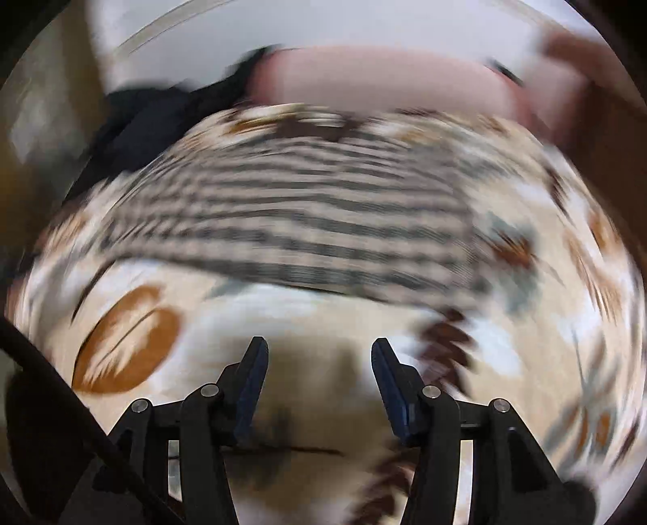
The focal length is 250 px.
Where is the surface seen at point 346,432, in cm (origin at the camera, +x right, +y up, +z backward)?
(1.6, -9.2, -12.8)

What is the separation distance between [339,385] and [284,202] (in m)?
0.193

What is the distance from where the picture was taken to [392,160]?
294 millimetres

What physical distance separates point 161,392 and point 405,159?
0.373m

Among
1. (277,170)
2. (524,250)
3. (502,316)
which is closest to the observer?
(502,316)

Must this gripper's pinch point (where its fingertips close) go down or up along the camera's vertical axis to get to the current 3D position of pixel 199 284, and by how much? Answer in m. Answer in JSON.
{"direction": "up", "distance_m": 0.031}

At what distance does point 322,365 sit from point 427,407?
0.099 meters

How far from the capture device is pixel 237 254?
22.0cm

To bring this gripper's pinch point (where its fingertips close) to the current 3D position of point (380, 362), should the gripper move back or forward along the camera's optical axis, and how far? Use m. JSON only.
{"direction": "back", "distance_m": 0.036}

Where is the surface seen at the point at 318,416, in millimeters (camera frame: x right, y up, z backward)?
(-1, -84, -135)

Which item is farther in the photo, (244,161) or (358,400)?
(244,161)

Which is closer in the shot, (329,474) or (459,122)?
(329,474)

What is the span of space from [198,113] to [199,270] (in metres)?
0.527

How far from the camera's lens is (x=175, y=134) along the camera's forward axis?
1.462 ft

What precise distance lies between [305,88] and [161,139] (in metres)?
0.375

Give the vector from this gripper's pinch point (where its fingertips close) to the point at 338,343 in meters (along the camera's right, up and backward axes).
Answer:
(0.011, -0.008, -0.036)

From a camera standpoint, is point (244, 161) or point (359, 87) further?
point (359, 87)

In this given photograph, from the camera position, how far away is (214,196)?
0.275m

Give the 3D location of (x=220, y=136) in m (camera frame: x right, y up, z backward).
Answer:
(-0.219, 0.312, -0.455)

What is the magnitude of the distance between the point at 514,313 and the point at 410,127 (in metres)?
0.419

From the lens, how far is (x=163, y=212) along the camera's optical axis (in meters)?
0.271

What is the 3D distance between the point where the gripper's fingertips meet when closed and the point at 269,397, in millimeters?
54

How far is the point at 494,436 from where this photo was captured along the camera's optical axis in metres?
0.046

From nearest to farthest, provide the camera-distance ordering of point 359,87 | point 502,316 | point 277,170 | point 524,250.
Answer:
point 502,316, point 524,250, point 277,170, point 359,87

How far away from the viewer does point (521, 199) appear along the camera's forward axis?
9.91 inches

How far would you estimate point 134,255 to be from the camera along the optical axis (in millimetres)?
237

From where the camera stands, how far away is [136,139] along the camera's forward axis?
0.392 meters
